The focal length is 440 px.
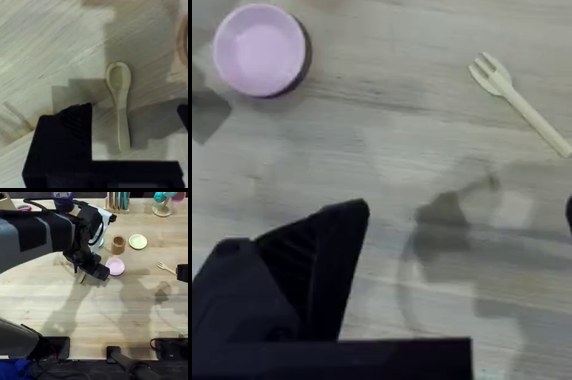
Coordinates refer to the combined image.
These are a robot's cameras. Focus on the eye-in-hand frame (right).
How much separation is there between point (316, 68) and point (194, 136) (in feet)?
0.402

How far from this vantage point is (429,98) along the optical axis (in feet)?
1.214

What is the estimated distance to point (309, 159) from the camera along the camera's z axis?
15.56 inches

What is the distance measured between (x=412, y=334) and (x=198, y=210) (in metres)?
0.214

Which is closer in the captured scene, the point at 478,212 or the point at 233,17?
the point at 478,212

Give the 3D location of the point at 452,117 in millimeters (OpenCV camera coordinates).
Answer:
(59, -62, 366)

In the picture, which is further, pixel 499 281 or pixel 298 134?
pixel 298 134

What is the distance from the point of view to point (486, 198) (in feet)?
1.184

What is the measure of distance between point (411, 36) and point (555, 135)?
14.8cm

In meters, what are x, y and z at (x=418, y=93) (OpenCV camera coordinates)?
(0.031, -0.082, 0.372)

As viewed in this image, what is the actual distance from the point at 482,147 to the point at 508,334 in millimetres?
159

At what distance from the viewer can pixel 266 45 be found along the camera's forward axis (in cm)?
39.7

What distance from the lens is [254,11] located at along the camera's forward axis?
1.291 ft

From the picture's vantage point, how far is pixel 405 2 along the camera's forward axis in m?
0.373

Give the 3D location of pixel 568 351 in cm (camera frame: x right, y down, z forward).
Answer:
(15.3, 13.5, 34.9)

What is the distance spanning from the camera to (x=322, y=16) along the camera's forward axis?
0.390 metres

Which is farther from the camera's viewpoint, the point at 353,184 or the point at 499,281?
the point at 353,184

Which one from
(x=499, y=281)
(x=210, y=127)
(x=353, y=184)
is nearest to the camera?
(x=499, y=281)

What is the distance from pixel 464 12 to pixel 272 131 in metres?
0.194

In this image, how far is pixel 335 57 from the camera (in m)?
0.388

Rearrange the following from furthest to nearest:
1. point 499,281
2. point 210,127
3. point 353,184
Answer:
point 210,127 > point 353,184 > point 499,281

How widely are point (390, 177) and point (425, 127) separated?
0.051m

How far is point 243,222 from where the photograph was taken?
1.345ft
